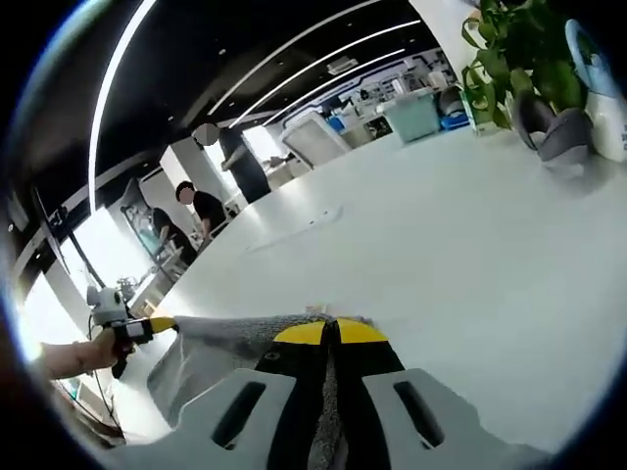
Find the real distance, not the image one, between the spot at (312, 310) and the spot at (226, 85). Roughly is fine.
429 centimetres
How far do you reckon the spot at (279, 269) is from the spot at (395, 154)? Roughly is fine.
41 centimetres
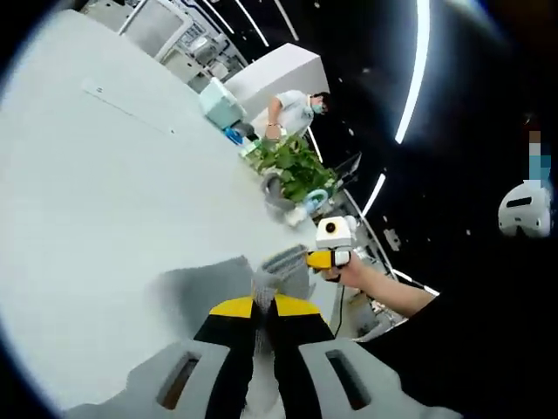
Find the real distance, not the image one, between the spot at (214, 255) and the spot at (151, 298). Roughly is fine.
13 centimetres
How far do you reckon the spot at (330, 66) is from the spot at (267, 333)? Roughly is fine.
394 centimetres
